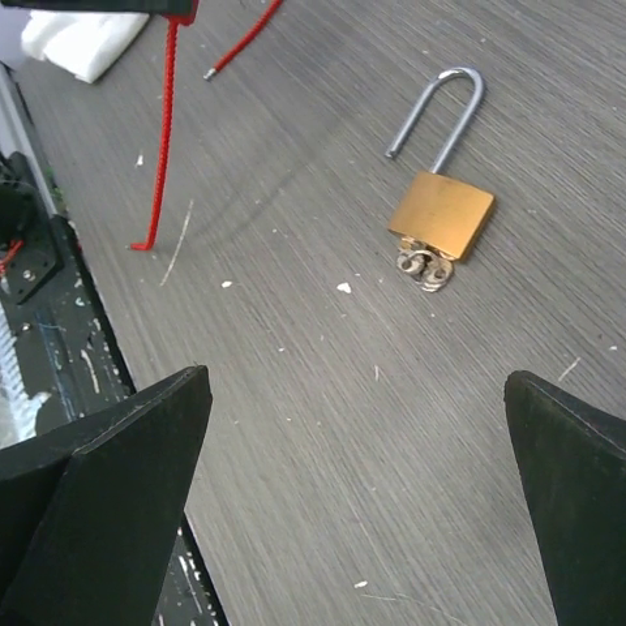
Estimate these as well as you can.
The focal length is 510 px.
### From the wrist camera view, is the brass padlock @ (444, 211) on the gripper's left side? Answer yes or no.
no

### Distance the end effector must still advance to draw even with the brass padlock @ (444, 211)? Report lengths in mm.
Approximately 170 mm.

